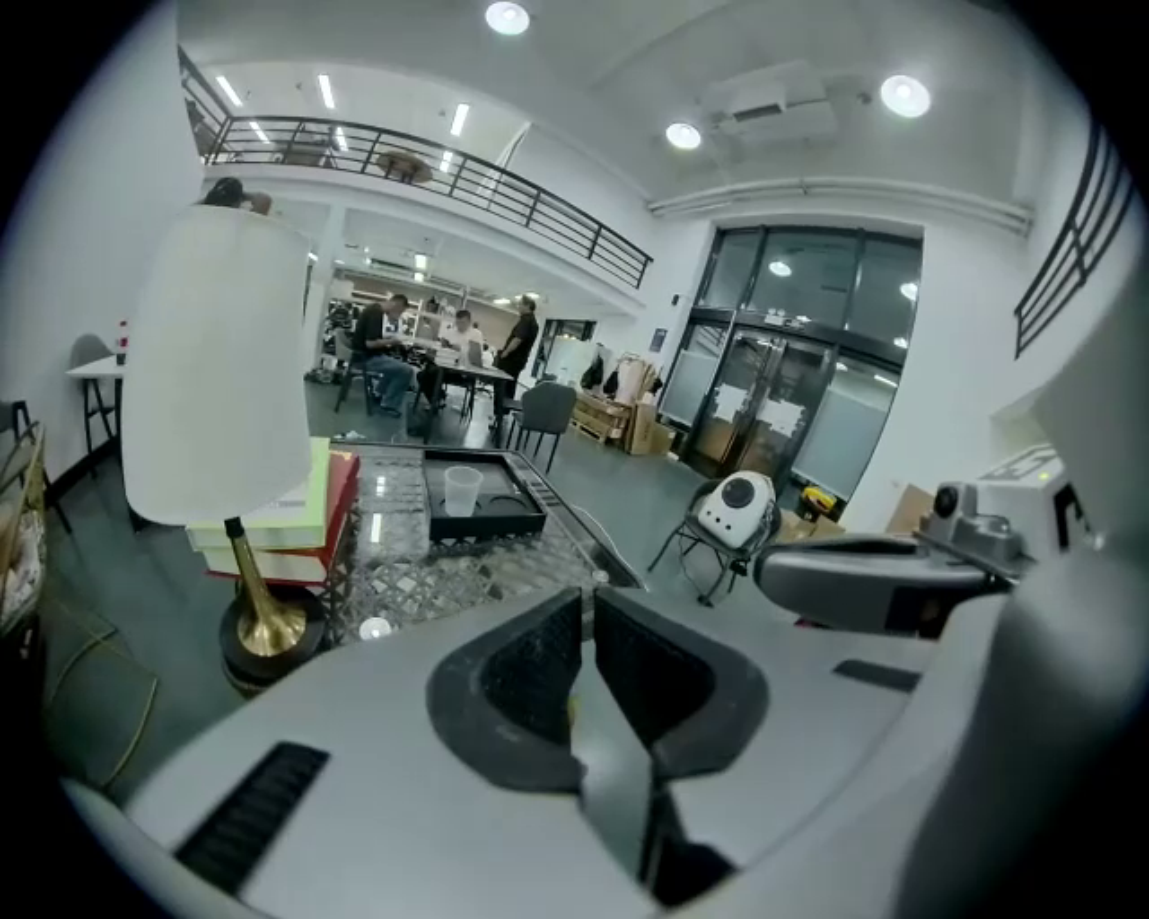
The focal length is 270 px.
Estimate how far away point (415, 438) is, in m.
2.198
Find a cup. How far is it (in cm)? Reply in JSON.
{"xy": [465, 492], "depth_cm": 43.9}
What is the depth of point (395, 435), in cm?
212.6
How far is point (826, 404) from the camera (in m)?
2.846
